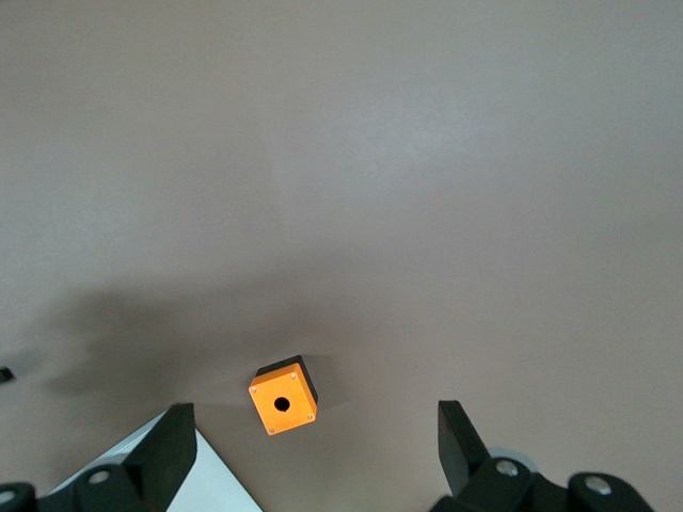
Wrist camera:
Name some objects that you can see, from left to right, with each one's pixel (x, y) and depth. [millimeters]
- small black object: [5, 374], 634 mm
- white board: [209, 484], 634 mm
- orange and black box: [284, 396], 567 mm

